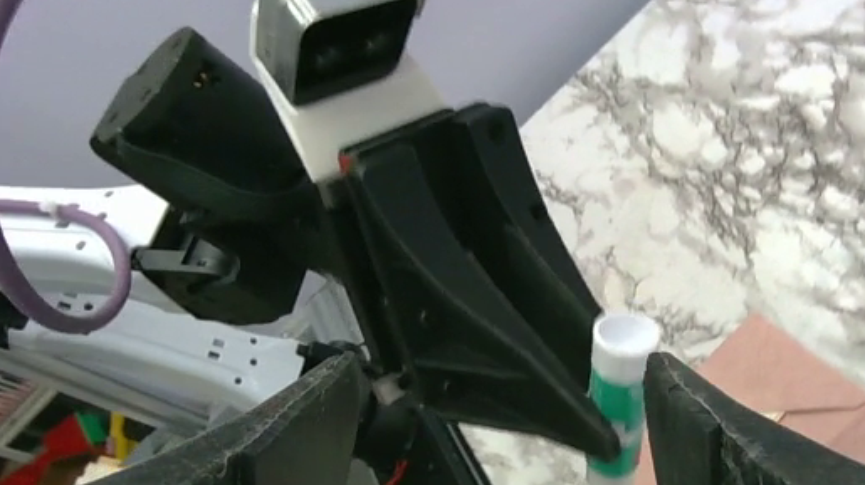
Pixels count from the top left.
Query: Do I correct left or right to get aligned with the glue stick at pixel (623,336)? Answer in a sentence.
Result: It's right for the glue stick at pixel (623,336).
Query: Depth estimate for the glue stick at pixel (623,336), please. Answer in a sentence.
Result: The camera is 19.6 centimeters from the glue stick at pixel (623,336).
